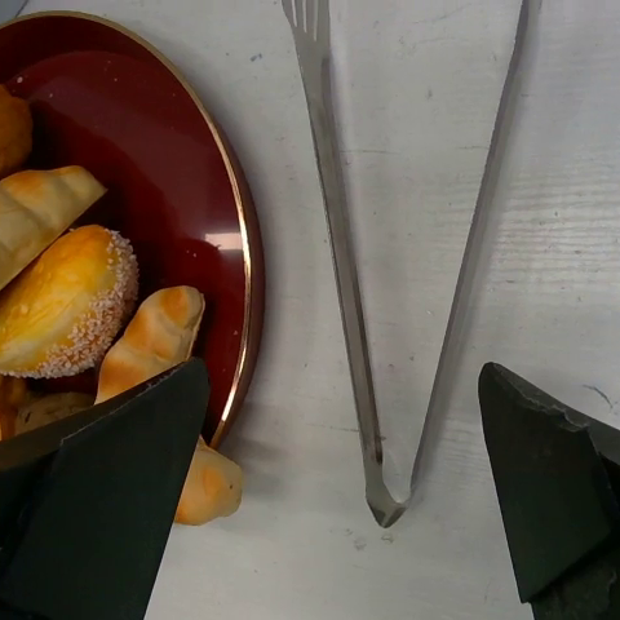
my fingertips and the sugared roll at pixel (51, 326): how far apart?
approximately 16.6 cm
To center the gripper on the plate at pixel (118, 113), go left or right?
left
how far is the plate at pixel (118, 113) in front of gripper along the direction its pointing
approximately 19.1 cm
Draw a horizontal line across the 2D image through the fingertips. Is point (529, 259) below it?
no
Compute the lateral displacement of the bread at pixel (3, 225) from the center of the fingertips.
left: 16.1 cm
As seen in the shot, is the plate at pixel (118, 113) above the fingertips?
yes
